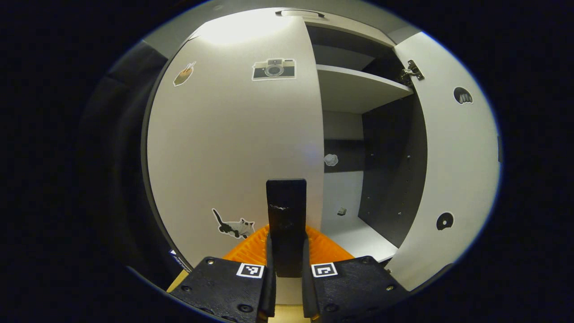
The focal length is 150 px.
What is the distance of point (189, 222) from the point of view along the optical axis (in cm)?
15.4

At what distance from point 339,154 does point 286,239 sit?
33.8 cm

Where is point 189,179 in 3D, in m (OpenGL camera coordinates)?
(-0.123, -0.022, -0.149)

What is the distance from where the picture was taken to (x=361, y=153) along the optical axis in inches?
15.56

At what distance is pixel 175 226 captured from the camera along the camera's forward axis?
0.505 feet

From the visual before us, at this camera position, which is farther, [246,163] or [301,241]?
[246,163]

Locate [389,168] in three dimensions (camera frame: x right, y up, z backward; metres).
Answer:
(0.256, -0.014, -0.292)

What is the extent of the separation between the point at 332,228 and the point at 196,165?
41.5 cm

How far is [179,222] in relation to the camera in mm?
153

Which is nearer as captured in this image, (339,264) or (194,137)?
(339,264)

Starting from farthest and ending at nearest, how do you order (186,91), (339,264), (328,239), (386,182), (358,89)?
(386,182), (358,89), (186,91), (328,239), (339,264)

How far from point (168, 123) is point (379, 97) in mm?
392

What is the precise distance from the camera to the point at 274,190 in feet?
0.346

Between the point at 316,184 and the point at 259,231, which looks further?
the point at 316,184

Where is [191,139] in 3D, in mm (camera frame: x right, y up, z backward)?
(-118, 33, -145)

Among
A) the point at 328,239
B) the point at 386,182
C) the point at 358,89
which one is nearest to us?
the point at 328,239

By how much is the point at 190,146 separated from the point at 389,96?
0.374 meters

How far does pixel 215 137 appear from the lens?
14.6cm

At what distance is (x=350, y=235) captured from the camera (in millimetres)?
345

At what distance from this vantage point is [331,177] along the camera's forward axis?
0.399m

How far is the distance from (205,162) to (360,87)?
0.949 feet

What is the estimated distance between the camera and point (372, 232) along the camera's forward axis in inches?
13.01

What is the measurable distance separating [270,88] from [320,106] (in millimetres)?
63
